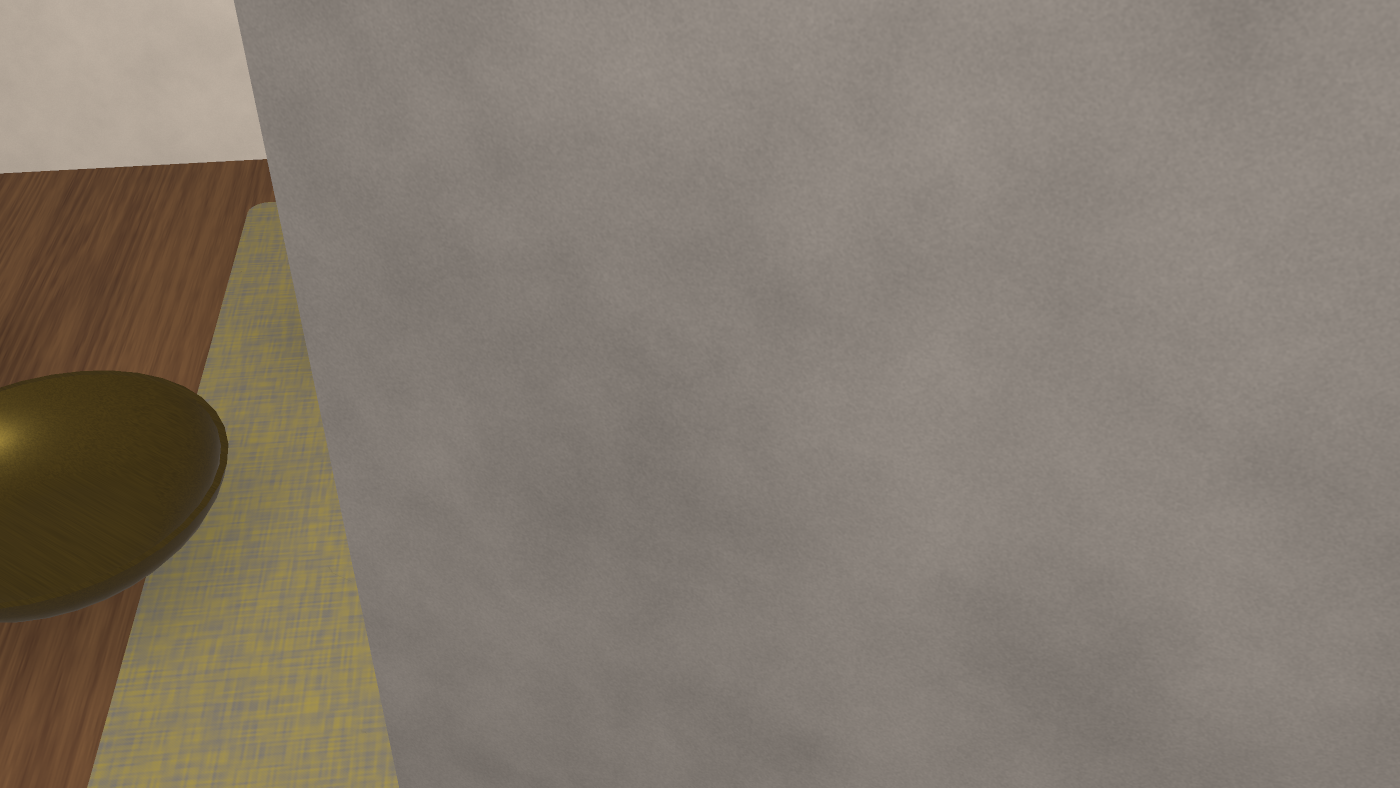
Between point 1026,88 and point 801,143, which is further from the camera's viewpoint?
point 801,143

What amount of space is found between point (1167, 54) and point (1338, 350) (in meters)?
0.054

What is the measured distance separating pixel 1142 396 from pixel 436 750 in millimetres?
240

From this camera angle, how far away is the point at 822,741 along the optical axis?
31.7cm

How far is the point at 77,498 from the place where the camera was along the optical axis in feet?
1.925

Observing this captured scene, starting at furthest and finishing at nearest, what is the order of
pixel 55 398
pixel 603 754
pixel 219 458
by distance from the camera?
pixel 55 398
pixel 219 458
pixel 603 754

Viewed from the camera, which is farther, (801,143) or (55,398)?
(55,398)

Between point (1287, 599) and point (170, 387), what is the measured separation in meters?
0.488

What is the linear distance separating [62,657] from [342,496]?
254 millimetres

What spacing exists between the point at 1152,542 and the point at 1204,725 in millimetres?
46

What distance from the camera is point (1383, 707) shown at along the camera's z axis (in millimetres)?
247

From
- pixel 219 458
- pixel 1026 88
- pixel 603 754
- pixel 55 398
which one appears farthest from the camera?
pixel 55 398

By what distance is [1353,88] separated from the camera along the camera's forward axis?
7.46 inches

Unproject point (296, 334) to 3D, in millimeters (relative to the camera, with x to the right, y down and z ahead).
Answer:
(-202, -30, 690)

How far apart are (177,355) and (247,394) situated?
5.6cm

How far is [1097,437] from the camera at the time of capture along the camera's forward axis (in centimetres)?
23.9

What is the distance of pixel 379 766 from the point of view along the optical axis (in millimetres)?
483

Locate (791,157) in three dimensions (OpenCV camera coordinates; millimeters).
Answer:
(15, -40, 232)

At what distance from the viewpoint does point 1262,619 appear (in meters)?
0.247

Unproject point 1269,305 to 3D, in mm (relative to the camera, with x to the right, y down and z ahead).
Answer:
(88, -14, 212)

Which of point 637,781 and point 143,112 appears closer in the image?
point 637,781

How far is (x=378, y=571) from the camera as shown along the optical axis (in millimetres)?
351

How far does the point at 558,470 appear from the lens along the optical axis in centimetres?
30.1
